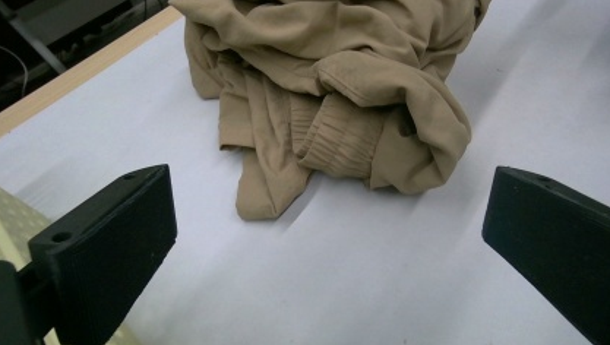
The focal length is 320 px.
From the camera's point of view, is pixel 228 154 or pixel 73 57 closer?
pixel 228 154

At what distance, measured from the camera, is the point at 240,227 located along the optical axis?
0.229m

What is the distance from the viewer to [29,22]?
1332mm

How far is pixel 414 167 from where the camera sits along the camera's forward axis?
0.199m

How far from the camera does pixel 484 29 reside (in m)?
0.302

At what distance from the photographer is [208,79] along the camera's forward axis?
1.004 feet

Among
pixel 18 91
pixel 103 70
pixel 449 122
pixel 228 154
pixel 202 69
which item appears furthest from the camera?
pixel 18 91

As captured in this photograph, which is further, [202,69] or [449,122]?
[202,69]

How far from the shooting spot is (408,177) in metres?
0.202

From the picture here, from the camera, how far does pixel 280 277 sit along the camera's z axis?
0.670ft

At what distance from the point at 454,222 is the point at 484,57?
0.554 ft

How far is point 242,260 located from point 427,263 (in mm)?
120

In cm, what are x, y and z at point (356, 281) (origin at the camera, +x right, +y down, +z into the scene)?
(3.2, 6.7, 19.6)

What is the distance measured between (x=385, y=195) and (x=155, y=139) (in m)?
0.214

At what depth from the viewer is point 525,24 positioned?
11.70 inches

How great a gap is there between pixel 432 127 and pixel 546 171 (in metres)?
0.104

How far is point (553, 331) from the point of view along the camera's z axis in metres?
0.166

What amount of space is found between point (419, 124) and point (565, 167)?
4.79 inches

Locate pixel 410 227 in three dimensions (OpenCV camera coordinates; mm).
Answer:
(69, 36, 209)

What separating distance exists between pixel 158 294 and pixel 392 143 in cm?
18.2

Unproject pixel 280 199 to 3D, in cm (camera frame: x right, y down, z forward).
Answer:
(-1.7, 1.9, 22.4)

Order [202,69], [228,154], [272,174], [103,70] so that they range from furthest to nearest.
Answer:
[103,70], [202,69], [228,154], [272,174]

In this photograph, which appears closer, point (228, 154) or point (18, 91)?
point (228, 154)
